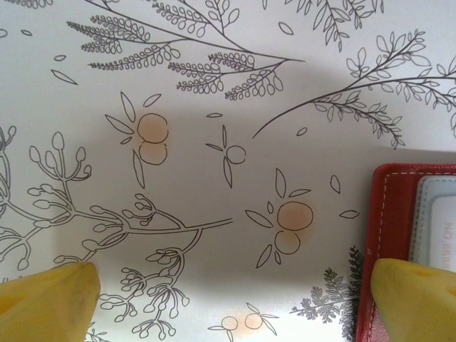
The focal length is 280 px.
In this image, how far are the gripper's fingertips from the small red folding card holder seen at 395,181?
=> Close to 64 mm.
How far do I need to slide sideways to line up with the pale VIP credit card seen at 442,251?
=> Maybe 74 mm right.
How far ahead of the fingertips, along the approach axis, is the pale VIP credit card seen at 442,251?
=> That'd be 7 mm.
How far above or below the gripper's pointing line does the pale VIP credit card seen at 442,251 sit in the in-hand camera?
=> I'd say 3 mm up.
